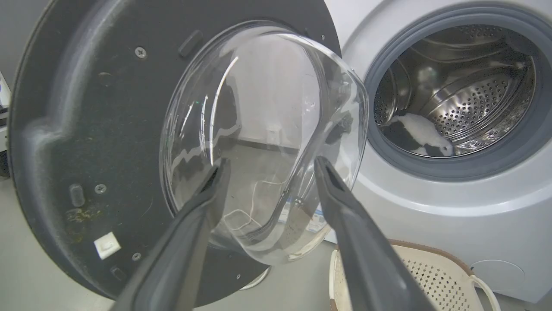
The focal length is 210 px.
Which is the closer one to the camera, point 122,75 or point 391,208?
point 122,75

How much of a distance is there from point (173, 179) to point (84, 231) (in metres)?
0.076

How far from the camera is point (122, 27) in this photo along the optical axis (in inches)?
5.71

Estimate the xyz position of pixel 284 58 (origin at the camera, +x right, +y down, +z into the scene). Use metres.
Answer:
(0.012, -0.103, 0.236)

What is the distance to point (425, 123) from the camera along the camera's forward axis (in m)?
0.636

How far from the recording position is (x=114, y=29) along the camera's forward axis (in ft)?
0.466

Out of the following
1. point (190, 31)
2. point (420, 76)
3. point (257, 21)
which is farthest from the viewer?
point (420, 76)

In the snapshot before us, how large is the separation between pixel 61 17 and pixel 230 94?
129mm

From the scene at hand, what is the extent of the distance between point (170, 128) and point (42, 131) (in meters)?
0.084

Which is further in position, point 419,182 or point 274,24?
point 419,182

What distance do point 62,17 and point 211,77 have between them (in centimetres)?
10.8

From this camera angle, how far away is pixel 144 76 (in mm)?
165

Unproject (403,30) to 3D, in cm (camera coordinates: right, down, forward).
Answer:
(24.0, -22.4, 38.0)

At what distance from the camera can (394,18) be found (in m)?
0.374

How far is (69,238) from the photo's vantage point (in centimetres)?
15.1

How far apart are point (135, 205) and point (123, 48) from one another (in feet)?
0.419

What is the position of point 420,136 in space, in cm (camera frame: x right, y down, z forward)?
(43.3, -4.3, 61.7)

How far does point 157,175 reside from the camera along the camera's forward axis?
19.2 cm

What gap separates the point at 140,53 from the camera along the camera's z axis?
6.23 inches

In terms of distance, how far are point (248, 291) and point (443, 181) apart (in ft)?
1.895

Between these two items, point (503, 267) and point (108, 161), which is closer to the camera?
point (108, 161)

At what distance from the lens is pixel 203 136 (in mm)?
202

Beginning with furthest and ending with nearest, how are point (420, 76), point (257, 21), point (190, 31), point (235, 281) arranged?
1. point (420, 76)
2. point (235, 281)
3. point (257, 21)
4. point (190, 31)
